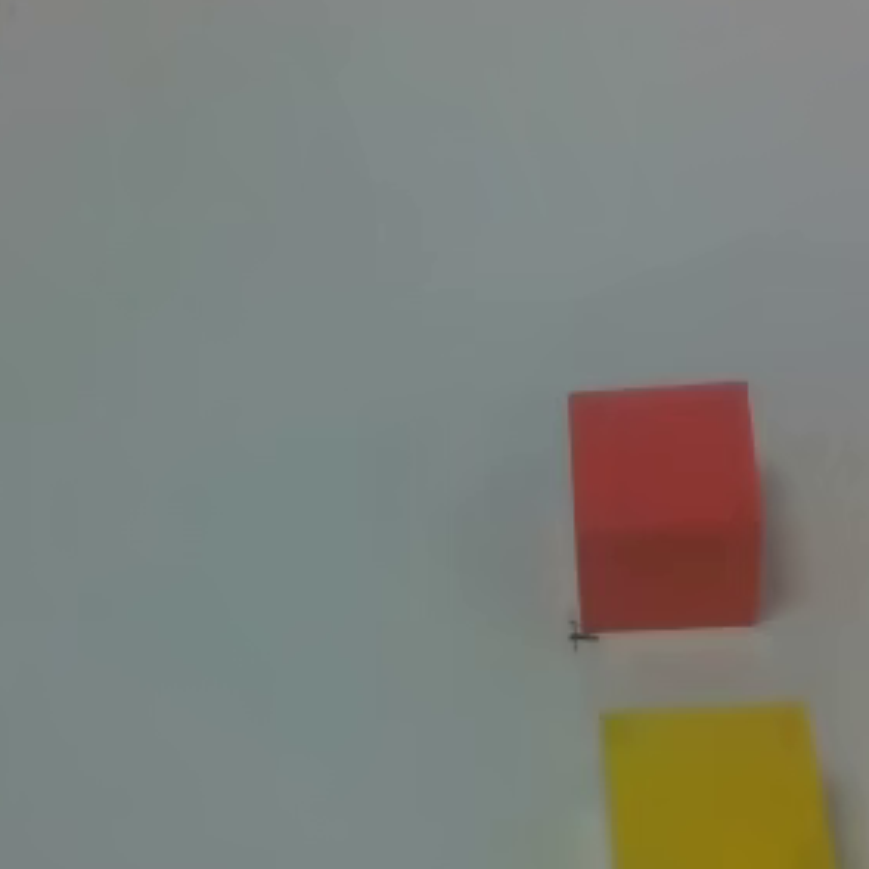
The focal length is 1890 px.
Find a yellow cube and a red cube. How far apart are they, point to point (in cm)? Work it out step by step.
Yellow cube: pixel (718, 836), depth ≈ 35.9 cm
Red cube: pixel (665, 501), depth ≈ 40.8 cm
Offset across the image ≈ 6.5 cm
Depth offset = 40.8 - 35.9 = 4.9 cm
Straight-line distance = √(offset across the image² + depth offset²) = √(6.5² + 4.9²) = 8.1 cm
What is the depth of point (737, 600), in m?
0.424
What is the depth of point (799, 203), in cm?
51.7
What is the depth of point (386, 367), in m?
0.502
